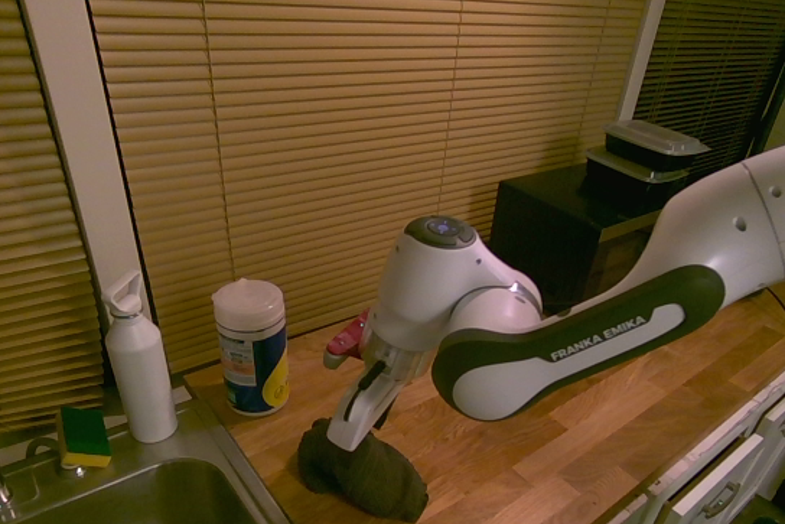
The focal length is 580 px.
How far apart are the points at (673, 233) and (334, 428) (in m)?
0.390
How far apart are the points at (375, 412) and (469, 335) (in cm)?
18.4
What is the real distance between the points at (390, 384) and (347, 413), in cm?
6.3
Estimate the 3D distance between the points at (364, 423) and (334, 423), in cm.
3.6
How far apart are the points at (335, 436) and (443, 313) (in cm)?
18.6
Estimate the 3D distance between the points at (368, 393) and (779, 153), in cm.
43.2
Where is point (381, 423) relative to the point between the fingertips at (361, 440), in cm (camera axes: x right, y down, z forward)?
2.6, -1.9, 2.5
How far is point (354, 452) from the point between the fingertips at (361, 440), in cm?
6.9
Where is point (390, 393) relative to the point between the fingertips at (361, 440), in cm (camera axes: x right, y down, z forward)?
4.3, -7.7, -10.5
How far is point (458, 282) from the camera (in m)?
0.570
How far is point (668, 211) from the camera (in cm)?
50.5
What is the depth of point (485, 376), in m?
0.507
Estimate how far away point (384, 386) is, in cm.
63.4
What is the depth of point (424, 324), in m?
0.595
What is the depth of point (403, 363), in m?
0.628
